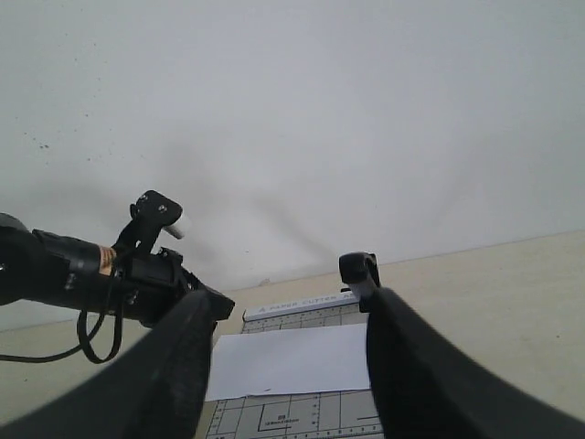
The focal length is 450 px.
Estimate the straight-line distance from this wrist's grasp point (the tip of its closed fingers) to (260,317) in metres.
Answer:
0.507

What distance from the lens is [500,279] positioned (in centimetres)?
61.0

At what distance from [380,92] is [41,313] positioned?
2.411 ft

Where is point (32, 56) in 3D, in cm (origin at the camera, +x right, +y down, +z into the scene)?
(-38.7, -21.5, 68.1)

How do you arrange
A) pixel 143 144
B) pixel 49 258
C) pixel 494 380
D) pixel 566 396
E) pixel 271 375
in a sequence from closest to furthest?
pixel 494 380 < pixel 49 258 < pixel 566 396 < pixel 271 375 < pixel 143 144

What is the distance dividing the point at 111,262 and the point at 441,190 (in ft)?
1.564

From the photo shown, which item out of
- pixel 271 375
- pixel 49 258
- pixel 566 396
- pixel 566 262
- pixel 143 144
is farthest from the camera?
pixel 143 144

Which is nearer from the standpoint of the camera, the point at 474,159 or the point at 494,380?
the point at 494,380

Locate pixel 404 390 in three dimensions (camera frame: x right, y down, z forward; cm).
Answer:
(2.2, 3.8, 9.0)

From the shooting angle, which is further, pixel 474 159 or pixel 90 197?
pixel 90 197

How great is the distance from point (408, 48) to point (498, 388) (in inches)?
23.49

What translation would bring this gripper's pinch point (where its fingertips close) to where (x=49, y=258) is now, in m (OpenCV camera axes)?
(-0.195, 0.015, 0.247)

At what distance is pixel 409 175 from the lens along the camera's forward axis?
26.59 inches

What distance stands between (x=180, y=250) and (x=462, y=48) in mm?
536

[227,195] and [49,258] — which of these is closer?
[49,258]

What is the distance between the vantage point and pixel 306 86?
0.644 metres

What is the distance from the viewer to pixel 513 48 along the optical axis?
0.593 m

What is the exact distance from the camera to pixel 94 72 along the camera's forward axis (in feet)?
2.226

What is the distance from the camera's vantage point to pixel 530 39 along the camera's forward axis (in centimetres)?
58.7

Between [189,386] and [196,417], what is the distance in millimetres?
13

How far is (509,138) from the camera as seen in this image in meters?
0.637

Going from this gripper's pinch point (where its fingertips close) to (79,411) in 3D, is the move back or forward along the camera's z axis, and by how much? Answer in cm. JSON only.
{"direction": "back", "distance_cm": 5.4}

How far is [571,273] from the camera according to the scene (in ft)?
1.916

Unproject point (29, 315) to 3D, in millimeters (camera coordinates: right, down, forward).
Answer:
(-496, 219, 864)

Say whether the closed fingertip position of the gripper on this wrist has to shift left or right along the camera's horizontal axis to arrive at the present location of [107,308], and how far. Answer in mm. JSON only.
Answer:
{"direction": "left", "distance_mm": 164}

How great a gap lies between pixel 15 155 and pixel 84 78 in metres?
0.190

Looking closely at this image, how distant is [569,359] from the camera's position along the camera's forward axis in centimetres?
45.5
